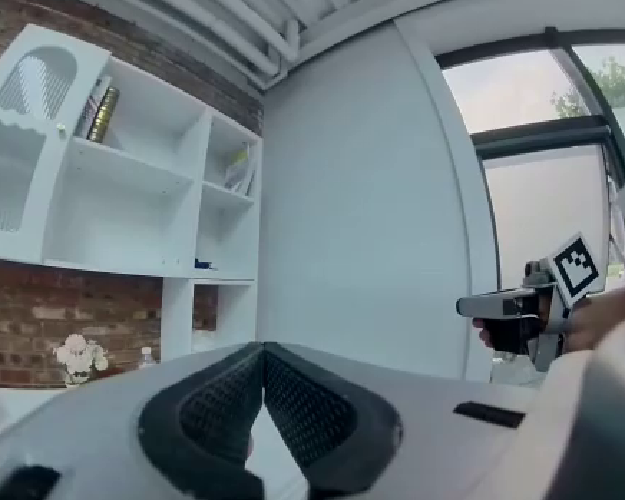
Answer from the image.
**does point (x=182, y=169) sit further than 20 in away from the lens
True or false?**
true

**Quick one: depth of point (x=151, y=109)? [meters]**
0.579 m

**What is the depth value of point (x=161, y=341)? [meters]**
0.661 m

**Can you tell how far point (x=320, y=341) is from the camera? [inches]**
40.0 in

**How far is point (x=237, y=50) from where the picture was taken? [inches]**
35.2 in

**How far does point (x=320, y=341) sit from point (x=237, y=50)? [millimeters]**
1634 mm

